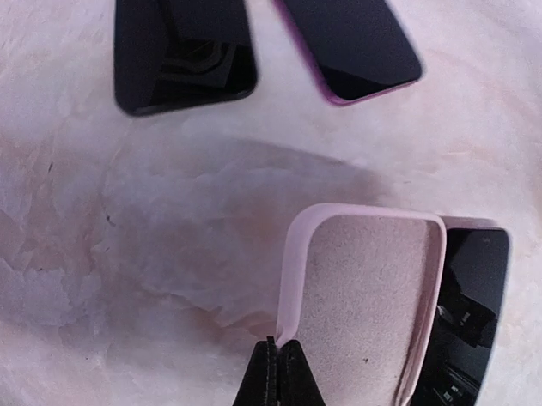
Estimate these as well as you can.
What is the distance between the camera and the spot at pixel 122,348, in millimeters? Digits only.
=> 127
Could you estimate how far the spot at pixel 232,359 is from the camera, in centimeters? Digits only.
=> 13.6
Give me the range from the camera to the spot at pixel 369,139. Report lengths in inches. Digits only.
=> 6.0
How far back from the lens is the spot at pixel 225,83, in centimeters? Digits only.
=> 13.5
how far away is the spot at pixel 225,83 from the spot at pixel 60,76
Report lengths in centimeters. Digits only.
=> 9.3
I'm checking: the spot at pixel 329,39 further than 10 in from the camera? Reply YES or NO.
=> NO.
